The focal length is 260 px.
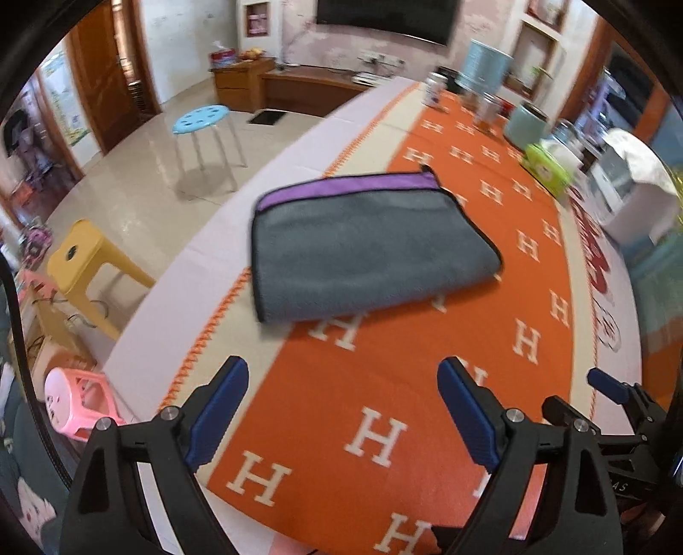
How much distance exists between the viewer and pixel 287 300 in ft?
0.792

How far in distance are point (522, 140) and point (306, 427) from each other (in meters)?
0.791

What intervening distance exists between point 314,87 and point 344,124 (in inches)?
67.62

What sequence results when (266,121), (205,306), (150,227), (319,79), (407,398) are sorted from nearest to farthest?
(407,398) → (205,306) → (150,227) → (319,79) → (266,121)

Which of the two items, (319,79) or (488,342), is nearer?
(488,342)

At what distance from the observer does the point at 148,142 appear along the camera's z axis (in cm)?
169.0

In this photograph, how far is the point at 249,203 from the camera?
1.080 feet

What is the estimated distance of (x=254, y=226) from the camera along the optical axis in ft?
0.970

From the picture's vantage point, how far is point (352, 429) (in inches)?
8.40

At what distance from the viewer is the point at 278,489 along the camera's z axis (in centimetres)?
17.9

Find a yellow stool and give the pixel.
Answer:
[78, 251]

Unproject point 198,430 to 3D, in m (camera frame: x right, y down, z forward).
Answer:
(-0.044, 0.043, 0.064)

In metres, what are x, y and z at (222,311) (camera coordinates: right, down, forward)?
(-0.123, 0.024, 0.255)

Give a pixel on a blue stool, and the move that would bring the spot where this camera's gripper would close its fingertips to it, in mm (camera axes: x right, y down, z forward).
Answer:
(201, 118), offset (-705, -904, 857)

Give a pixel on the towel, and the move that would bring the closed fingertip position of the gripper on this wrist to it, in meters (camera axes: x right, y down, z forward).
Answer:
(362, 251), offset (0.025, -0.077, 0.160)

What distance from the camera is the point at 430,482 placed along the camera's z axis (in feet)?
0.621

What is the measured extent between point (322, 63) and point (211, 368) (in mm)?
2542

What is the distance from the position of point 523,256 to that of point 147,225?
1.729m

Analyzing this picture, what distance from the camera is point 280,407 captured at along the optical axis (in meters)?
0.217

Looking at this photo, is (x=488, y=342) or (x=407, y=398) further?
(x=488, y=342)
